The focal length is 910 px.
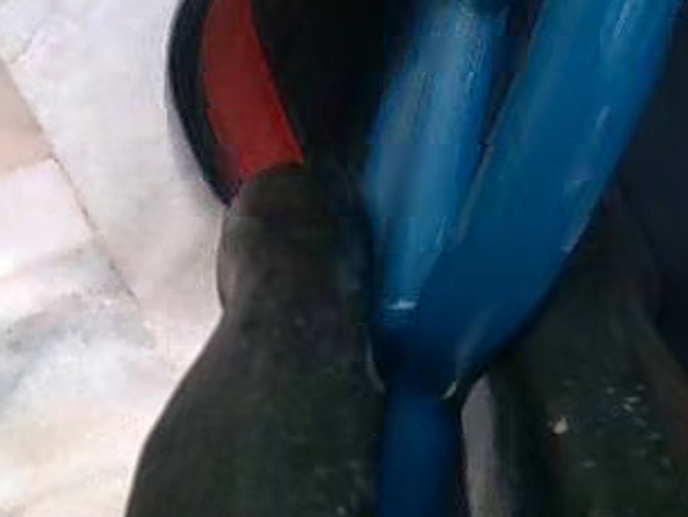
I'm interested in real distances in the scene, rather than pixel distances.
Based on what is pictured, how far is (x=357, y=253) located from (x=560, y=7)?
2.5cm

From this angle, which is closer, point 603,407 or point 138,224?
point 603,407

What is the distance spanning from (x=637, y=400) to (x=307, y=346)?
0.87 inches

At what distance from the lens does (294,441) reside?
5.9 cm

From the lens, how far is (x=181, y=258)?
2.877 ft

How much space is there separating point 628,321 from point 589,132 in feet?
0.045

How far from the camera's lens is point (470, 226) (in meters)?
0.070

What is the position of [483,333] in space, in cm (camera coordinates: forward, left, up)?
(7.0, -1.1, -0.6)

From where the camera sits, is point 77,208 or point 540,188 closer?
point 540,188

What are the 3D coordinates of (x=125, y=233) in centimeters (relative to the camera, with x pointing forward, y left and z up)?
(88.7, 21.3, 2.4)

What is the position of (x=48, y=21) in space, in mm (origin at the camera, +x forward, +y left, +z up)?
(980, 326, 261)

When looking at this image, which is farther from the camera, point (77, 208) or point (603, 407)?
point (77, 208)

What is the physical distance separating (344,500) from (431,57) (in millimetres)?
39

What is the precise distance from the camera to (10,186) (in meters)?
0.909

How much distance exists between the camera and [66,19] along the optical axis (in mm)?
980

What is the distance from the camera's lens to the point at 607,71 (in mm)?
63

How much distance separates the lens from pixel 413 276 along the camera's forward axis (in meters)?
0.074

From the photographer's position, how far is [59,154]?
0.920 m

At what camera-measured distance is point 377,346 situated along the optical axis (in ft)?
0.240
